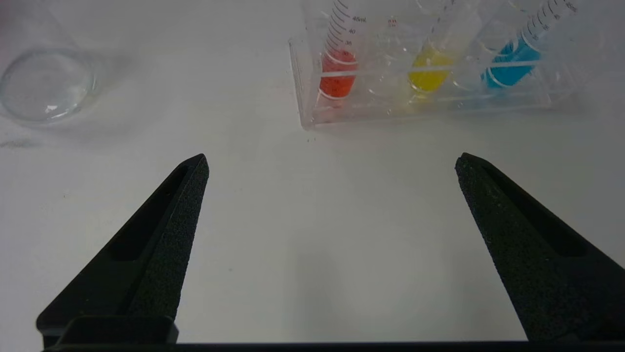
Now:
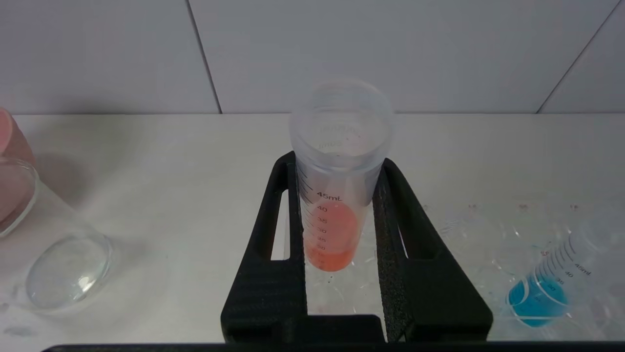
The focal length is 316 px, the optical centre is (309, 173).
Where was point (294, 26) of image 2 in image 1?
out of view
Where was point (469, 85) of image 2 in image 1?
out of view
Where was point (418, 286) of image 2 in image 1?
on the gripper
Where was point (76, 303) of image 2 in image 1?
[72, 115]
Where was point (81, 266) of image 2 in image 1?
[61, 81]
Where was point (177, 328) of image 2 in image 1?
[191, 127]
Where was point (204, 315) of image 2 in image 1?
[215, 114]
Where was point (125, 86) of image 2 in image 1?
out of view
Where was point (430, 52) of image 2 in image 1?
out of view
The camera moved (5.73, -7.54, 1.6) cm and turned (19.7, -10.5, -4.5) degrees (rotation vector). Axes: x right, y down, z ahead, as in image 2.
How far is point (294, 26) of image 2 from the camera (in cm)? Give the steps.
Match in image 1: out of view, so can't triangulate
Estimated depth ≈ 30.7 cm
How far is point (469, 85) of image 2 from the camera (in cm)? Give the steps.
Match in image 1: out of view, so can't triangulate
Estimated depth ≈ 36.1 cm
